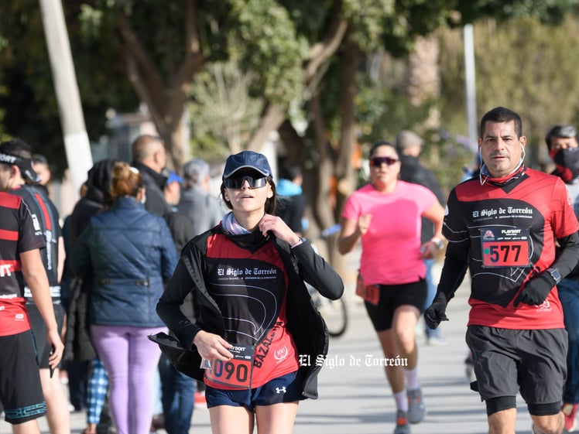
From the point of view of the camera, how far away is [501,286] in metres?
11.1

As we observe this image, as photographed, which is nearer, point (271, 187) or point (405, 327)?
point (271, 187)

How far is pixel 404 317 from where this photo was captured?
53.1 feet

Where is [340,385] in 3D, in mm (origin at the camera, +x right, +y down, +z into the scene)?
(482, 1579, 21157)

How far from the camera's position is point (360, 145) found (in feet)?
157

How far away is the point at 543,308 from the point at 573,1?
30.1m

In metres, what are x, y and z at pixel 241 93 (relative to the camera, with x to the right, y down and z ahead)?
(-1.40, -3.64, 66.37)

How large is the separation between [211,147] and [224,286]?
6257 cm

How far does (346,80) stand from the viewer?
39782 millimetres

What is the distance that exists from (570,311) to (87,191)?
4.09m

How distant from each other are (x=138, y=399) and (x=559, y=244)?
3.79 metres

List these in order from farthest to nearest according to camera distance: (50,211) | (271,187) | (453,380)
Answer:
(453,380)
(50,211)
(271,187)

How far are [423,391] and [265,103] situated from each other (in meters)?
18.9

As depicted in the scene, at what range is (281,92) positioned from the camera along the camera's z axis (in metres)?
33.3

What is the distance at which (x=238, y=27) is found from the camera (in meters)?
32.8

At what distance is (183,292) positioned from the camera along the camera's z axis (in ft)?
33.0

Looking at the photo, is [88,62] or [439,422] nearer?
[439,422]

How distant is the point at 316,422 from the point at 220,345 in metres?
7.93

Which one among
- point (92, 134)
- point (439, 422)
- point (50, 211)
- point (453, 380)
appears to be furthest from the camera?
point (92, 134)

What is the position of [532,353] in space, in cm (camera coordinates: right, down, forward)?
(118, 67, 1100)

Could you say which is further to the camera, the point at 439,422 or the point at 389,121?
the point at 389,121

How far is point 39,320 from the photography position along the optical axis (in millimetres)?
13194

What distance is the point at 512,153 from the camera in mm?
11204
